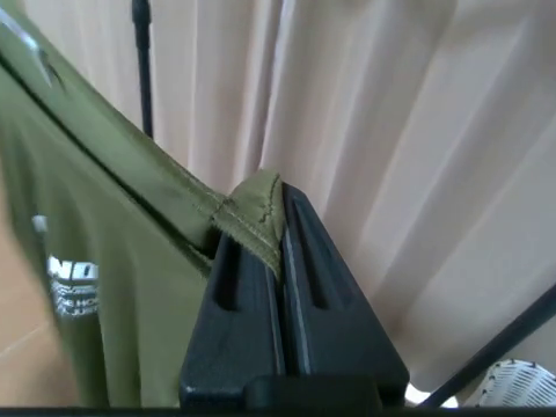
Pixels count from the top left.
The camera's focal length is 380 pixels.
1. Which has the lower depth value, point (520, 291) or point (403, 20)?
point (403, 20)
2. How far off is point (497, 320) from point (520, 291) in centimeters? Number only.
8.9
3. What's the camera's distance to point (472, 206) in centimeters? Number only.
67.6
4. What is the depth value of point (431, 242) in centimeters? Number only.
76.3
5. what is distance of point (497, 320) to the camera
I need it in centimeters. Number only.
75.9
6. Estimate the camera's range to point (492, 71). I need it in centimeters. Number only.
54.5
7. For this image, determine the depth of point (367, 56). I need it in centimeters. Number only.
62.7
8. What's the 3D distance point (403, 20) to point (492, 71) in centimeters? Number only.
14.3
